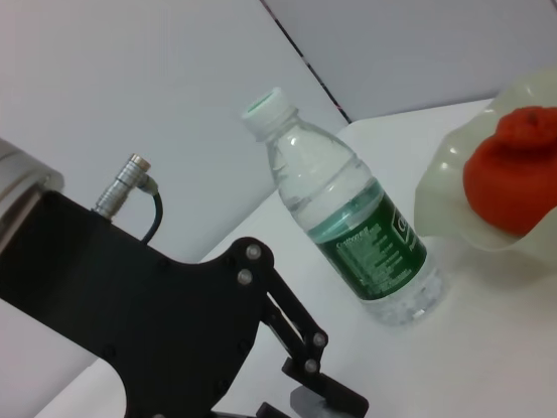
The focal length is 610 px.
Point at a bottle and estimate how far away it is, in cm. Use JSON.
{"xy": [329, 191], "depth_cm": 38.2}
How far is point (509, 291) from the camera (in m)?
0.376
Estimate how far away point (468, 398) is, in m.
0.327
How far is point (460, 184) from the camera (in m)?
0.441
